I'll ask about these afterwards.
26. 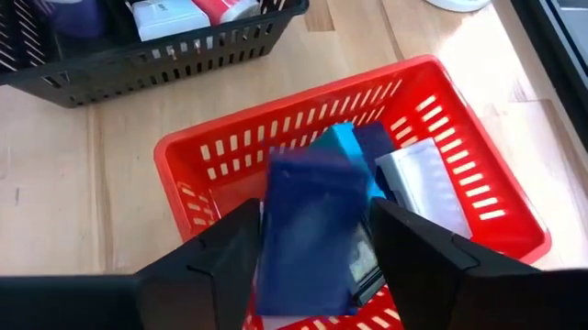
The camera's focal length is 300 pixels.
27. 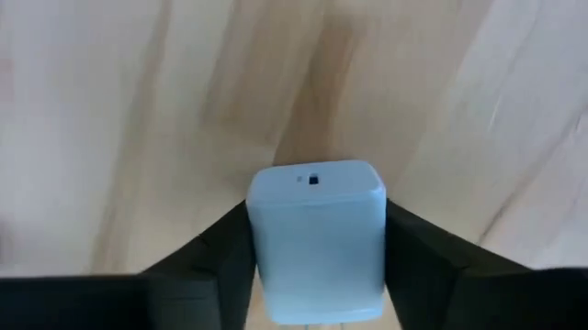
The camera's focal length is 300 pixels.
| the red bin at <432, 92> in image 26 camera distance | 168 millimeters. |
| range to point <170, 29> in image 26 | 159 millimeters. |
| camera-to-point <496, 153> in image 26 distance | 151 millimeters. |
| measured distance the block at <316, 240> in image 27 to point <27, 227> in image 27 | 112 millimeters. |
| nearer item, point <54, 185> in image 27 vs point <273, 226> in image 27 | Point <273, 226> in image 27. |
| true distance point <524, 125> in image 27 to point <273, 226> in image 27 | 83 millimeters. |
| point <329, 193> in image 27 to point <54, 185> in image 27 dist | 99 millimeters. |
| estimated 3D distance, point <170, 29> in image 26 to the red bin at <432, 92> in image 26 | 148 millimeters. |
